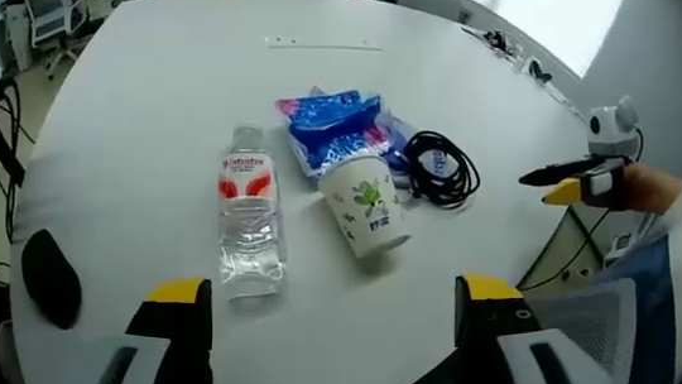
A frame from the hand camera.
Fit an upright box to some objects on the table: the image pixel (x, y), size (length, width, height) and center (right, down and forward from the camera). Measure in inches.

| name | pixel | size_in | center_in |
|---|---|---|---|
| clear plastic water bottle | [253, 259] | [6.1, 2.0, 2.2] | [-3.2, 0.4, 8.9] |
| white paper cup | [360, 193] | [3.2, 2.3, 2.5] | [0.6, 0.9, 9.6] |

